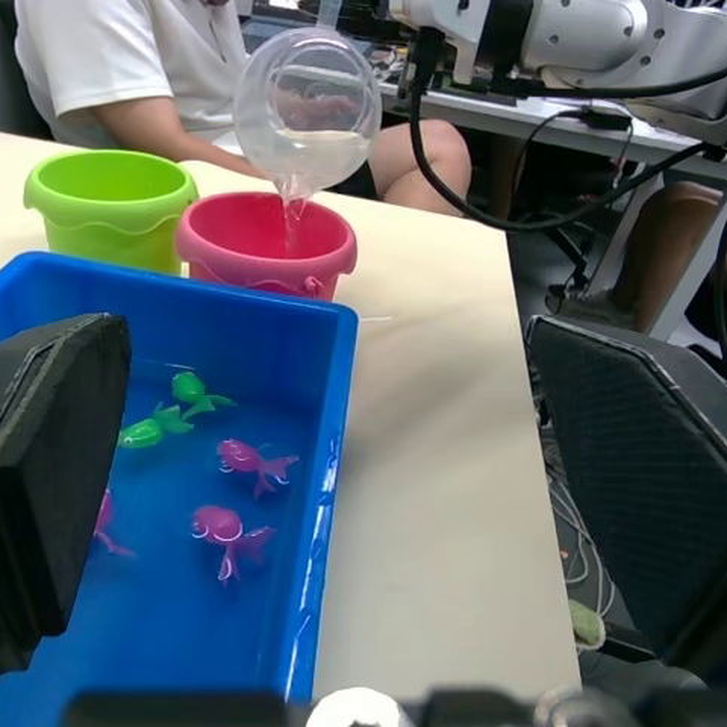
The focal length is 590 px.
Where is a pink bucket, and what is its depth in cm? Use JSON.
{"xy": [267, 243], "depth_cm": 41.2}
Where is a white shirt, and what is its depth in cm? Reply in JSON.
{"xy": [153, 59], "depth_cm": 80.2}
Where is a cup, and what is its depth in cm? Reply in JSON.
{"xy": [308, 100], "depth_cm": 33.4}
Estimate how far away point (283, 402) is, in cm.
33.5
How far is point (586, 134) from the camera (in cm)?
101.1
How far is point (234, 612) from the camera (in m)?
0.234
